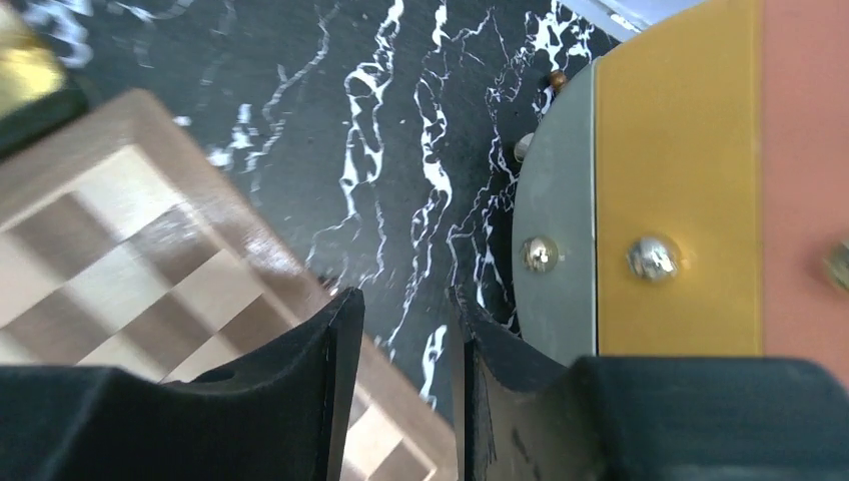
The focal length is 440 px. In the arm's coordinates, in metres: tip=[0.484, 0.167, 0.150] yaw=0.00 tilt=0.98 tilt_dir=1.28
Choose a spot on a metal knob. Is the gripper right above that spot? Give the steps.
Metal knob: at (538, 253)
Spot straight below the gripper: (325, 283)
Offset right in the picture ≈ 0.117 m
Offset up in the picture ≈ 0.017 m
Picture right, in the arm's axes = (cos(yaw), sin(yaw)) = (cos(0.00), sin(0.00)) = (1.000, 0.000)
Picture up, in the arm's axes = (-sin(yaw), cos(yaw)) = (0.000, 1.000)
Move = offset right × picture right + offset up × picture up = 0.117 × (1.000, 0.000) + 0.017 × (0.000, 1.000) = (0.117, 0.017) m
Goal = tip + move = (0.484, 0.167) + (0.117, 0.017) = (0.601, 0.184) m
Distance to move = √(0.117² + 0.017²) = 0.118 m
Lined up (within 0.02 m)? 0.118 ≥ 0.02, so no
